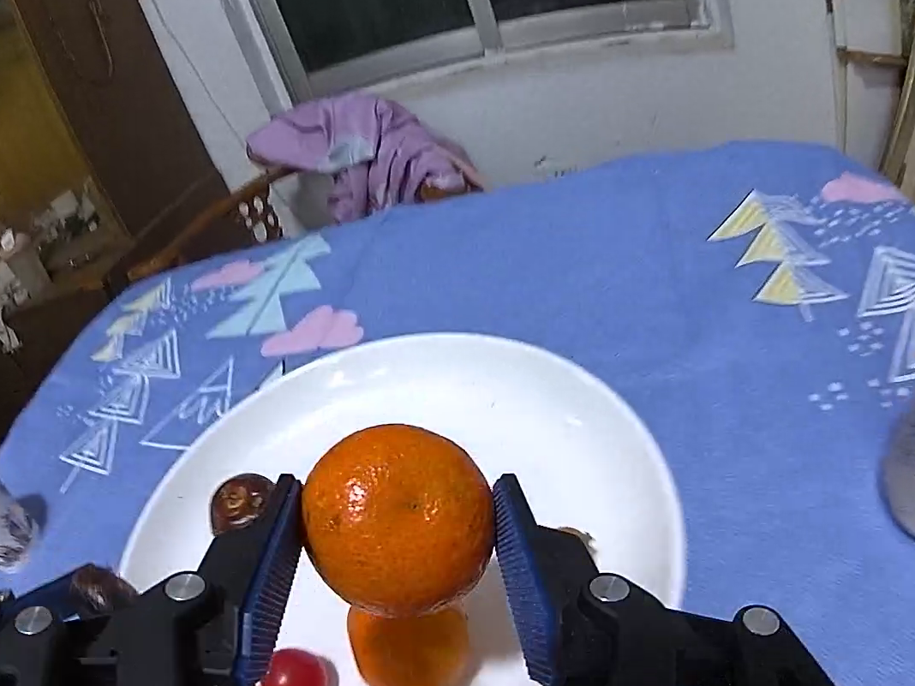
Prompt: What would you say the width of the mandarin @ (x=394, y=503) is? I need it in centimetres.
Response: 4.1

